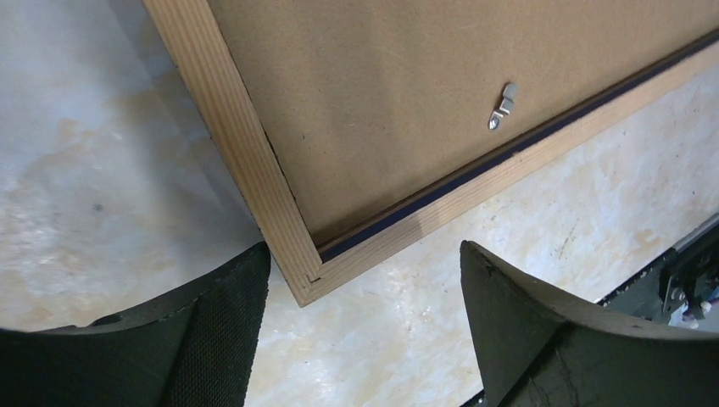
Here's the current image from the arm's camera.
Estimate how far from the lens the surface at x=193, y=173 is. I need it in cm. Roughly is fine. Format: JSON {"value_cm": 13}
is the surface at x=682, y=265 nearer to camera compared to the surface at x=259, y=104
Format: JSON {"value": false}
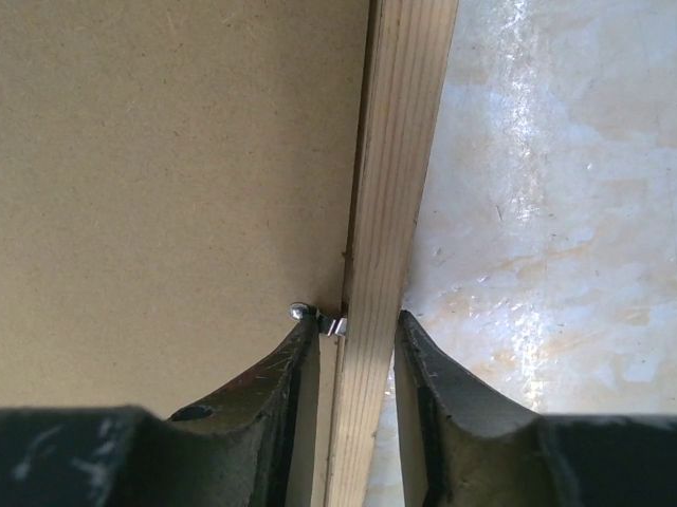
Estimate how far from the lens the surface at x=296, y=437 is. I need it in cm. Roughly is fine. Format: JSON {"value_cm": 8}
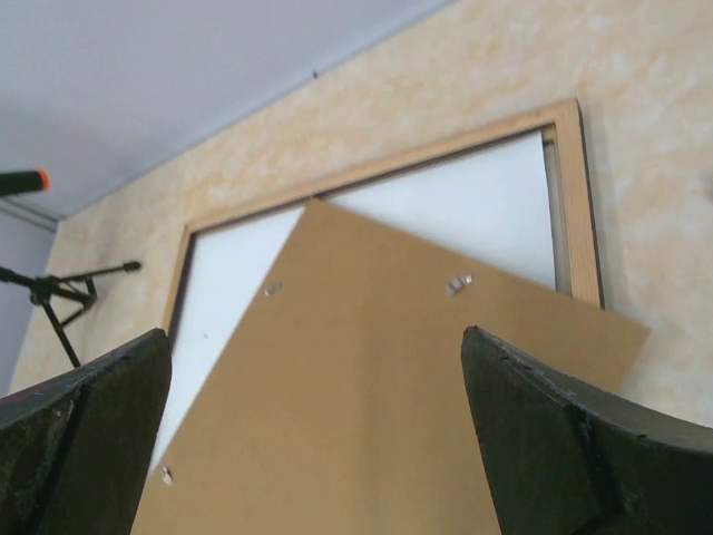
Estimate how far from the lens the surface at x=179, y=216 is. I need it in cm. Roughly is fine. Format: JSON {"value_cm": 63}
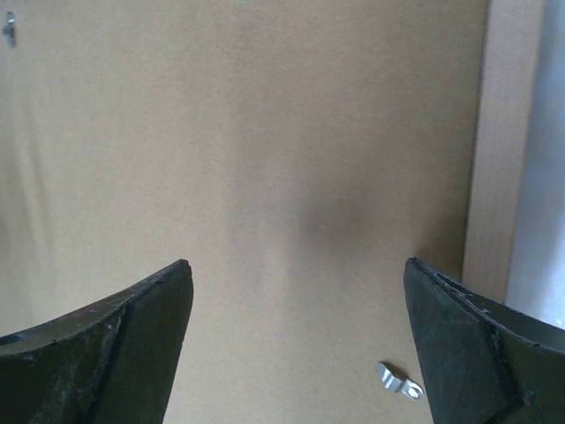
Estimate how far from the lens the surface at x=247, y=193 is. I need it in cm. Roughly is fine. Format: JSON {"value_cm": 20}
